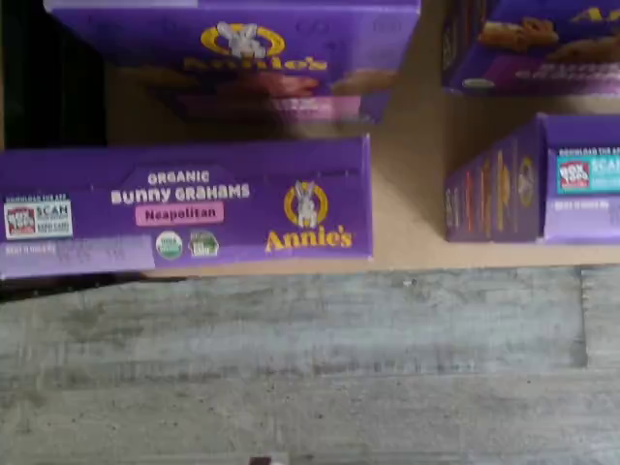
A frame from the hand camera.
ok so the point at (x=378, y=89) and the point at (x=355, y=360), which one is further away from the camera in this shot The point at (x=355, y=360).
22 centimetres — is the point at (x=326, y=92) closer than that to the camera? (Y/N) N.
Distance from camera to the point at (x=439, y=254): does it exceed 20 centimetres? (Y/N) Y.
